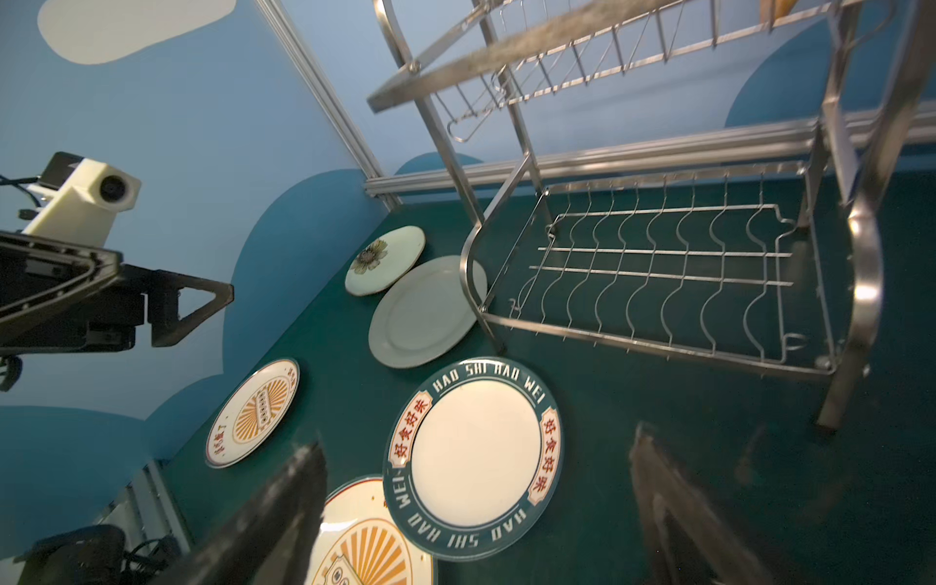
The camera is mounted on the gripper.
Suppose the image were accidentally flipped top-to-bottom. On which side of centre would the dish rack seen at <668, 263> then be, left or right?
right
Is the dish rack seen at <668, 263> closer to the image's right edge than to its left edge?
yes
